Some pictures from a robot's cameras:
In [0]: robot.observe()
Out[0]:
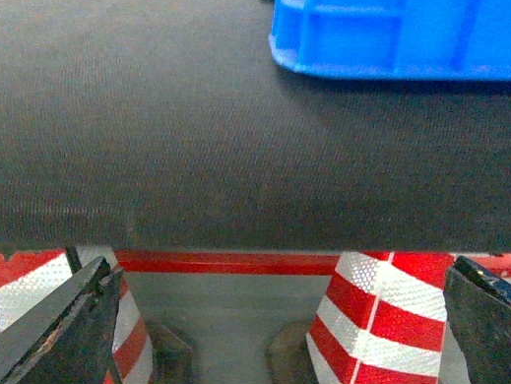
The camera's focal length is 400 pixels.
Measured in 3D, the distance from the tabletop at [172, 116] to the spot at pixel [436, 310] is 61.0cm.
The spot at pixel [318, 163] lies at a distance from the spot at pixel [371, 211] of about 3.0cm.
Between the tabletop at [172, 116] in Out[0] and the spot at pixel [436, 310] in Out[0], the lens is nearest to the tabletop at [172, 116] in Out[0].
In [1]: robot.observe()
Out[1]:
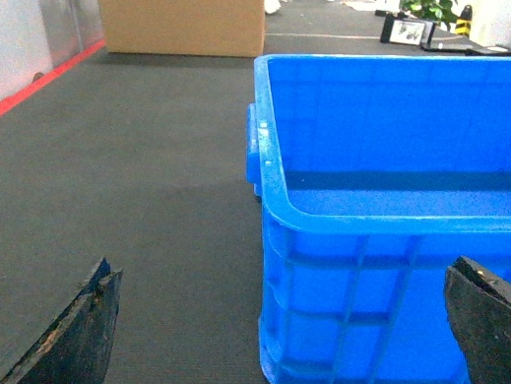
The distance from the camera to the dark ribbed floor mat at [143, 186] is 54.0cm.
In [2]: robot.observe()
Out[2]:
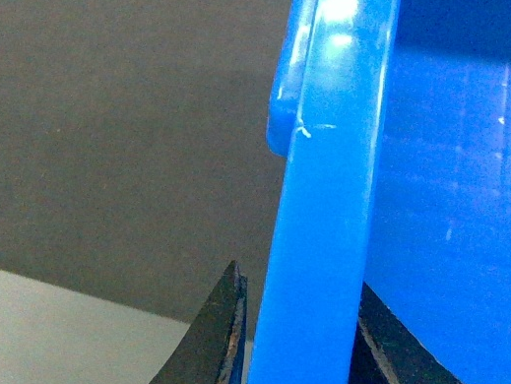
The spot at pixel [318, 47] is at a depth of 7.3cm.
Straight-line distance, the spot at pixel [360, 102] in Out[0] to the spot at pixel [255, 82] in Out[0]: 4.9cm.
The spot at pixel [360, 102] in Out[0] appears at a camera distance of 17.1cm.
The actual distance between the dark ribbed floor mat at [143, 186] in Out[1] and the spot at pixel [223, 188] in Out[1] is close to 10.8cm.
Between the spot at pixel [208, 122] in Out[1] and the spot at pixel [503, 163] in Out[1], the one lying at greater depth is the spot at pixel [208, 122] in Out[1].
